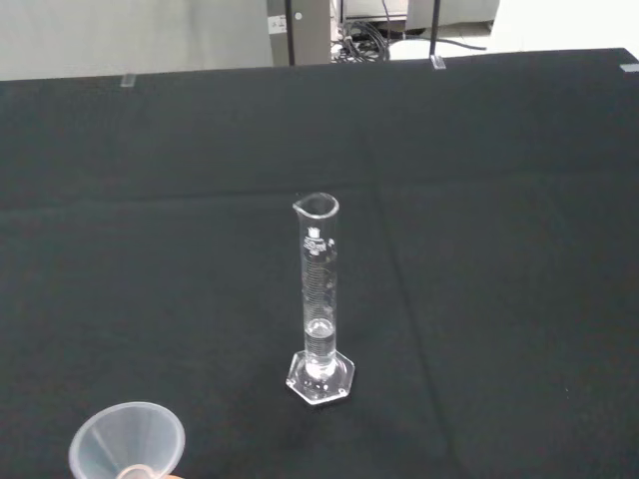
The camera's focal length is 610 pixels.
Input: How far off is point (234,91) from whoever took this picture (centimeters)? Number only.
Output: 94.4
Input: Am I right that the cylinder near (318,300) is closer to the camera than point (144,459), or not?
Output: No.
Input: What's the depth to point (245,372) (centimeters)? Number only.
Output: 55.0
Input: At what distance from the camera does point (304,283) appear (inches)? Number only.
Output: 18.1
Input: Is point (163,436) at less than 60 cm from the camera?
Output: Yes.
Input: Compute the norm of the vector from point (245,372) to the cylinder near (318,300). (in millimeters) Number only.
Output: 130
